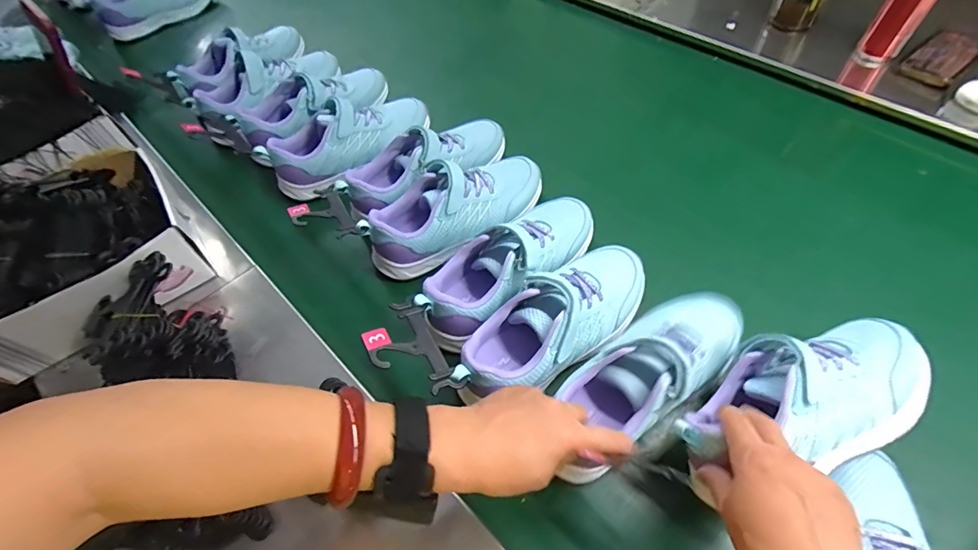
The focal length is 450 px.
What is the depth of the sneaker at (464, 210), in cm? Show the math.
Edges: (372, 262), (533, 161)
True span across the line of sight ≈ 23.3 cm
Span in pixels = √((533 - 372)² + (262 - 161)²) = 190 px
Distance = focal length · true span / span in pixels = 450 · 23.3 / 190 = 55.2 cm
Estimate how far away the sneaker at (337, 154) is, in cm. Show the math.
Edges: (280, 189), (421, 101)
True span across the line of sight ≈ 23.5 cm
Span in pixels = √((421 - 280)² + (189 - 101)²) = 166 px
Distance = focal length · true span / span in pixels = 450 · 23.5 / 166 = 63.7 cm
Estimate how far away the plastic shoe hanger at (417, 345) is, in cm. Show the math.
Edges: (389, 305), (438, 393)
True span across the line of sight ≈ 9.0 cm
Span in pixels = √((438 - 389)² + (393 - 305)²) = 101 px
Distance = focal length · true span / span in pixels = 450 · 9.0 / 101 = 40.1 cm
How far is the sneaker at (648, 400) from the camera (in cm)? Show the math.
Edges: (556, 473), (743, 320)
True span across the line of sight ≈ 22.2 cm
Span in pixels = √((743 - 556)² + (473 - 320)²) = 242 px
Distance = focal length · true span / span in pixels = 450 · 22.2 / 242 = 41.3 cm
